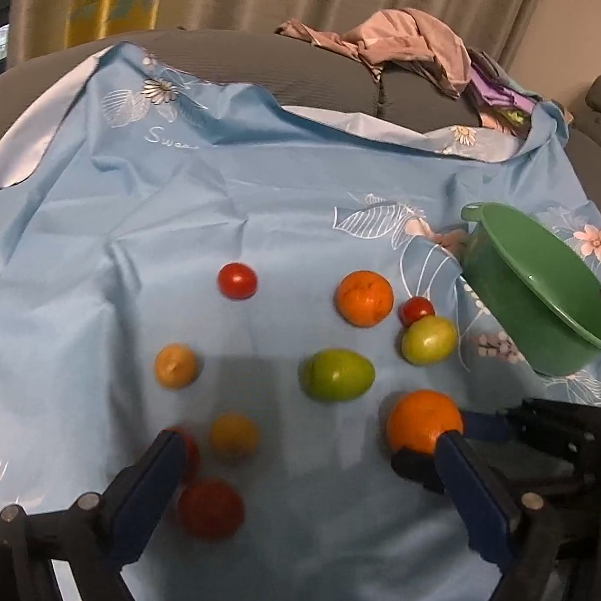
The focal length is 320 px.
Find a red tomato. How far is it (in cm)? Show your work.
Pixel: (236, 279)
Edge pixels: (217, 281), (257, 281)
Size in the image = 257 − 217 = 40 px
Real size ≈ 2.9 cm
Distance = focal length × real size / size in the image = 320 × 2.9 / 40 = 23.2 cm
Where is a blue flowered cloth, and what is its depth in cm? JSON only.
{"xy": [37, 315], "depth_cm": 15.5}
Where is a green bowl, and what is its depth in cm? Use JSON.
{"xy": [549, 317], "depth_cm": 19.9}
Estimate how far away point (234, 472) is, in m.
0.159
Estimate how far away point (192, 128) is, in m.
0.381
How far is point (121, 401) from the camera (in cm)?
14.4
